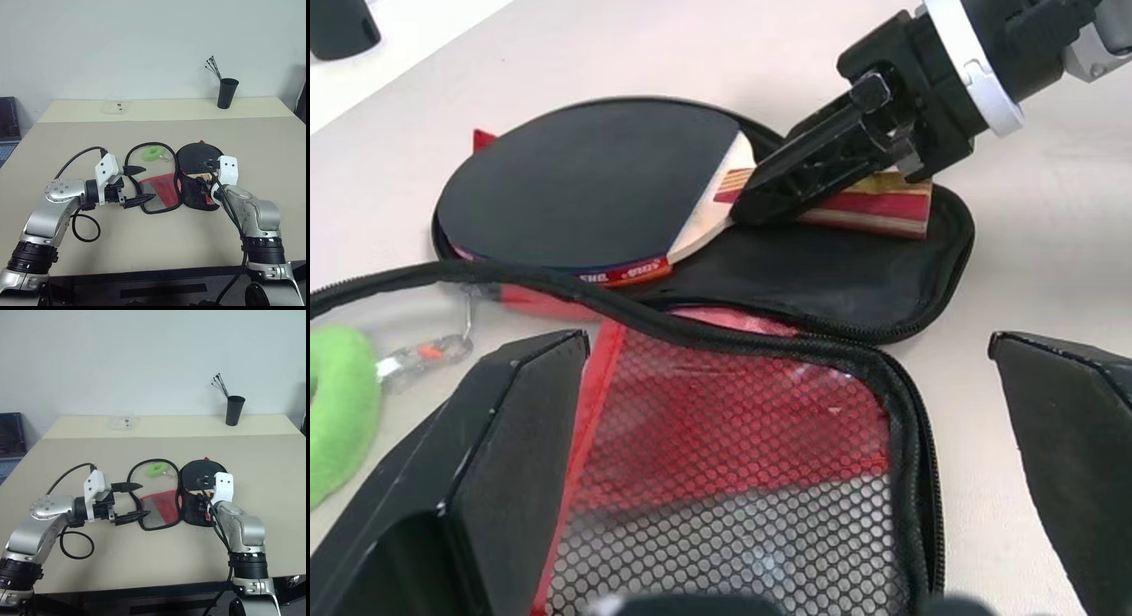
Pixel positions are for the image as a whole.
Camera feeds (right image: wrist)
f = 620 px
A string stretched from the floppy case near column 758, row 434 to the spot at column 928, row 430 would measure 0.056 metres.
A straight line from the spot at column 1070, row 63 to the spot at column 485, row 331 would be 0.249 metres long.
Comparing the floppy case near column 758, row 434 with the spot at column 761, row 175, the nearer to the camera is the floppy case near column 758, row 434.
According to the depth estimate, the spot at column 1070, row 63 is 0.207 metres from the camera.
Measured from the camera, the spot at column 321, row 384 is 0.236 metres away.
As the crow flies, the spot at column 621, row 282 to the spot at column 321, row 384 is 0.120 metres.
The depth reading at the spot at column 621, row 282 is 0.269 metres.
